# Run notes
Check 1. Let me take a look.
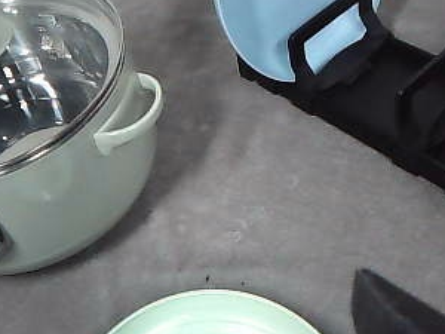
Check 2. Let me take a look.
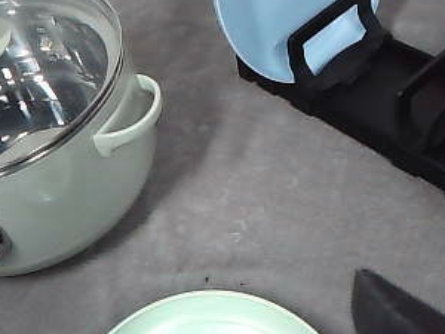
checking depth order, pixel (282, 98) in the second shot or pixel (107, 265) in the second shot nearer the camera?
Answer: pixel (107, 265) in the second shot
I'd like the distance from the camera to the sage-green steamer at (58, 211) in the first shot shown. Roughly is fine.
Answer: approx. 50 cm
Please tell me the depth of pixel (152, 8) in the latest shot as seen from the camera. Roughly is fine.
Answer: approx. 80 cm
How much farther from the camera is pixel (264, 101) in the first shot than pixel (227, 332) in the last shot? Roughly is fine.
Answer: 16 cm
